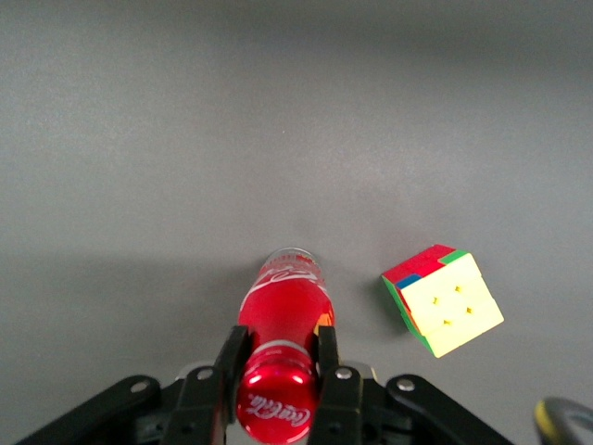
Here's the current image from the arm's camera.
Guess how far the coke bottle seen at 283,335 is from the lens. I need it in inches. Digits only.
6

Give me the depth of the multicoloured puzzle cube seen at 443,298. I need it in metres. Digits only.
0.25

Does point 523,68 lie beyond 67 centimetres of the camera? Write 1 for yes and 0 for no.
0

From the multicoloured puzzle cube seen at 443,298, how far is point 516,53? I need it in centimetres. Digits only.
21

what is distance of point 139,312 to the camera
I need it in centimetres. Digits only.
29

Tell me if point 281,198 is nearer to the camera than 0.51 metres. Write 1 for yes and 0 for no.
1

